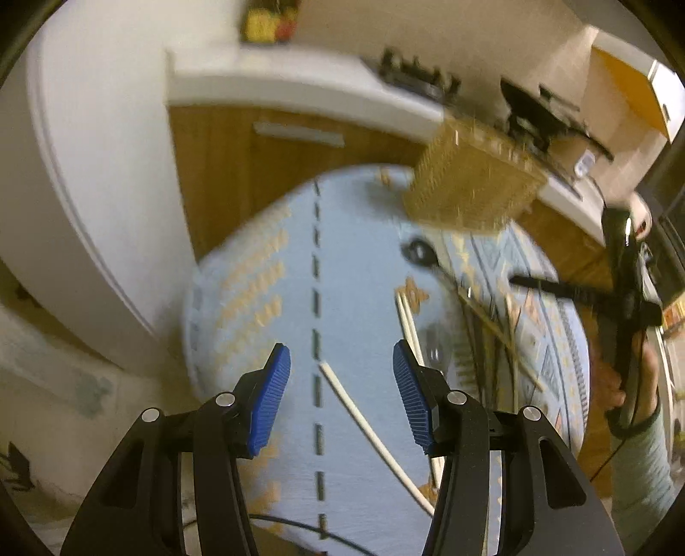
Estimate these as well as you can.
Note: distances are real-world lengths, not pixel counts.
What's the length of the vector from point 418,488 to point 207,236?

around 57.6cm

For this photo, is point 418,488 or point 326,232 closer to the camera?

point 418,488

Which is closer to the camera if you compare point 464,312 and point 316,398?

point 316,398

Find the depth of point 207,236.

around 52.0cm

How much more distant than point 120,220 is point 545,224?

around 31.0cm

What is the direct line distance between point 120,220 and point 316,398?

around 30.4cm

